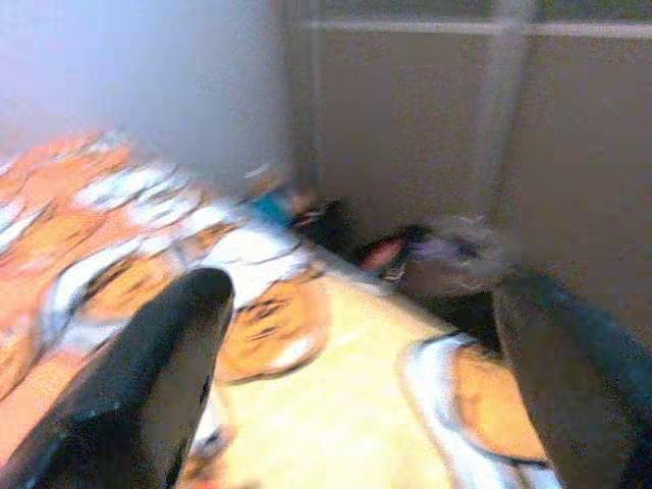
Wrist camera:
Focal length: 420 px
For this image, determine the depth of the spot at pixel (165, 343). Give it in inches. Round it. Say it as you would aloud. Three inches.
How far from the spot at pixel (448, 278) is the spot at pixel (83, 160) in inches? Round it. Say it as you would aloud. Twenty-nine inches.
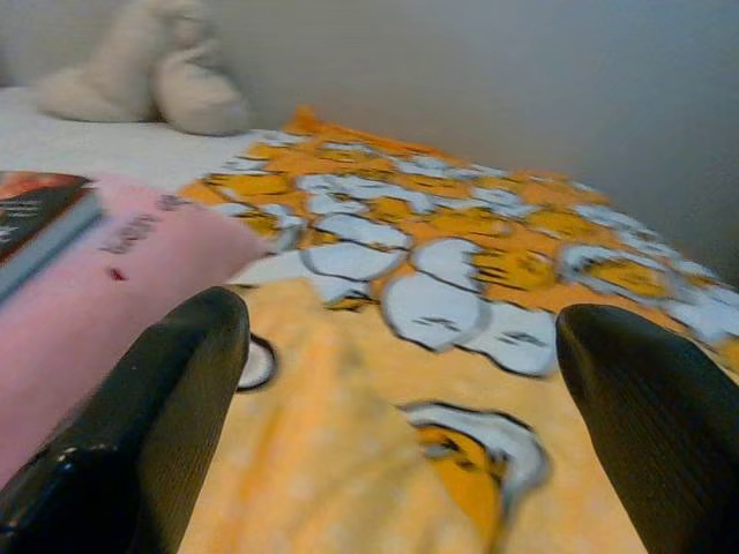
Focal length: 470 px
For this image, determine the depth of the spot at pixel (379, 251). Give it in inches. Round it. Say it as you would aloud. Twenty-four inches.
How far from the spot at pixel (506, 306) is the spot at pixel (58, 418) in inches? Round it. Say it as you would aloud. Sixteen inches.
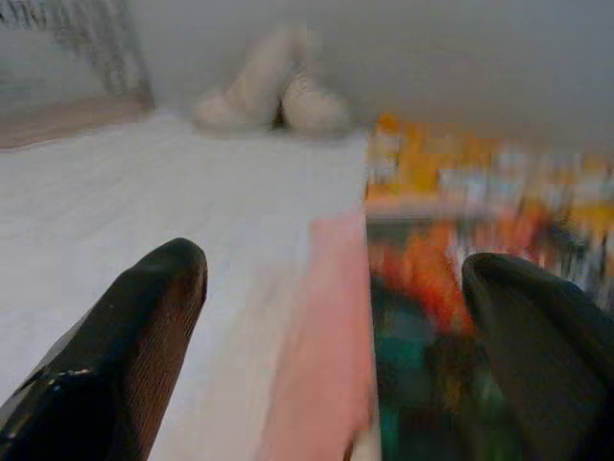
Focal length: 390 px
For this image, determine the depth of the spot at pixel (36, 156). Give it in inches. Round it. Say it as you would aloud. Thirty-five inches.
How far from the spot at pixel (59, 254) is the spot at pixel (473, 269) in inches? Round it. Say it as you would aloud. Twenty-two inches.
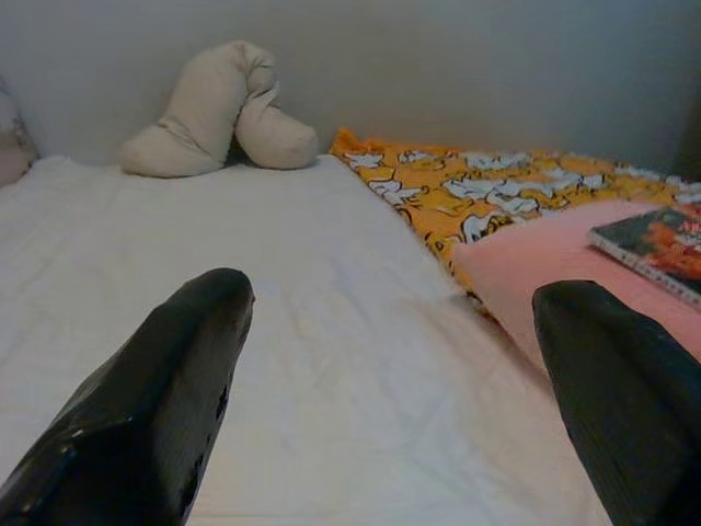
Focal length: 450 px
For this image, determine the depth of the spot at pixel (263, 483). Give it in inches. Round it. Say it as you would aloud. Thirteen inches.
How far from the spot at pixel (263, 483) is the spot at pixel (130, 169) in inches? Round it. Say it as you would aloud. Thirty-five inches.
